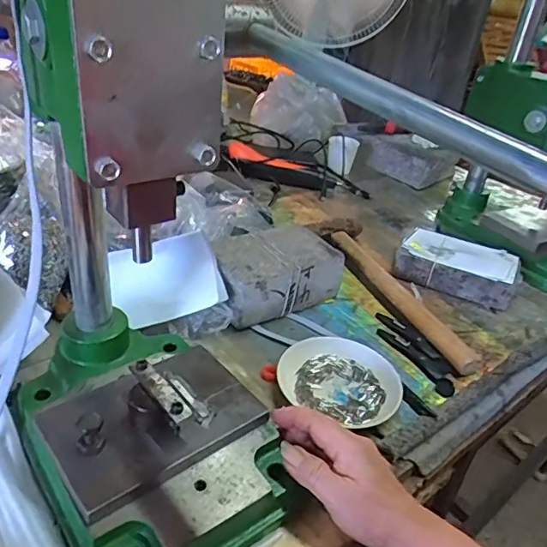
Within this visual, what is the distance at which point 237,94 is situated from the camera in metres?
1.438

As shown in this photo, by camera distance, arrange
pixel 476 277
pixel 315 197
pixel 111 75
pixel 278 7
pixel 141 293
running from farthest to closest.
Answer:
pixel 278 7, pixel 315 197, pixel 476 277, pixel 141 293, pixel 111 75

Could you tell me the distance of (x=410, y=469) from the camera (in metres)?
0.434

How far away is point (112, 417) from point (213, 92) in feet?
0.822

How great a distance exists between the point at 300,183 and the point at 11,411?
0.626 meters

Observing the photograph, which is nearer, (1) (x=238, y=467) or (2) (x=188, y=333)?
(1) (x=238, y=467)

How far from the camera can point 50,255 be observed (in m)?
0.529

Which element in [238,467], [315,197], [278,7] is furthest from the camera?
[278,7]

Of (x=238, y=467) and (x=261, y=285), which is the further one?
(x=261, y=285)

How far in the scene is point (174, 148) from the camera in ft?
0.906

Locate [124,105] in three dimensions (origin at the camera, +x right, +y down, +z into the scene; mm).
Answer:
(-72, -81, 247)

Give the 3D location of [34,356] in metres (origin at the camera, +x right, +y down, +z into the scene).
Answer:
(-0.238, 0.083, 0.510)

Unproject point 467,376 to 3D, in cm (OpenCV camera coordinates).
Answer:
(19.8, 10.6, 52.2)

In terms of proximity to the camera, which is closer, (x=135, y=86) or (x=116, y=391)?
(x=135, y=86)

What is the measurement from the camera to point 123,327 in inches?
18.77

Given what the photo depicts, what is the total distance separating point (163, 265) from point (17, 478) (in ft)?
0.775

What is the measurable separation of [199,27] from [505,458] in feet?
3.580

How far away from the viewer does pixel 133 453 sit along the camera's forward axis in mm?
360

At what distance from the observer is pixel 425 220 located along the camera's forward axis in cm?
85.3

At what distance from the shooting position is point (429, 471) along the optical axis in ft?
1.461

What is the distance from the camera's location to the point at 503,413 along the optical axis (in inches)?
20.25

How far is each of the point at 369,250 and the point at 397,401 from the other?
0.972 feet

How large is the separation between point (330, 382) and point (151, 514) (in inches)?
8.85
